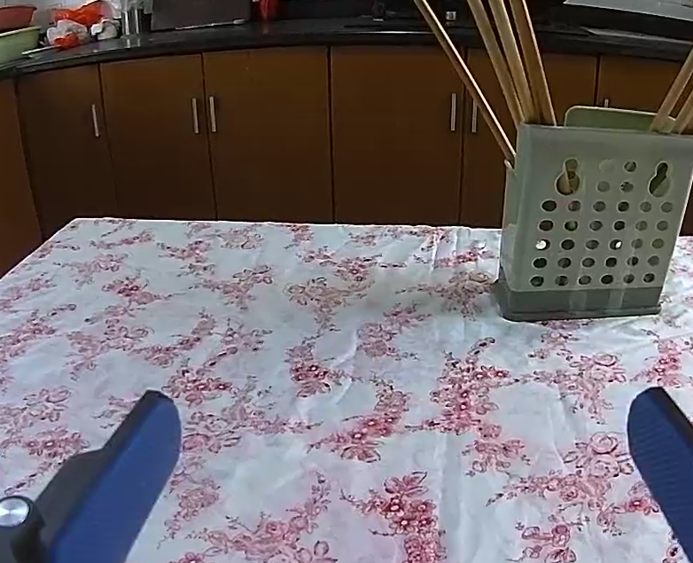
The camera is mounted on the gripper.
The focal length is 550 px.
(1) what depth is point column 447, row 551 at
Give it in centimeters.
Solution: 21.8
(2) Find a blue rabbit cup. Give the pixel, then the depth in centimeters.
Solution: can't see any blue rabbit cup
(3) Find any chopsticks. Give the pixel, then the depth in centimeters.
Solution: column 503, row 23, 27.1 cm
(4) need distance point column 447, row 215 to the tabletop @ column 322, row 378
Give it in centimeters.
Solution: 133.6
(5) Which of the perforated green holder and point column 478, row 216 is at the front, depth-wise?
Solution: perforated green holder
(6) Tell me the distance from the viewpoint to point column 502, row 280. Give it in centimeters.
Solution: 40.3
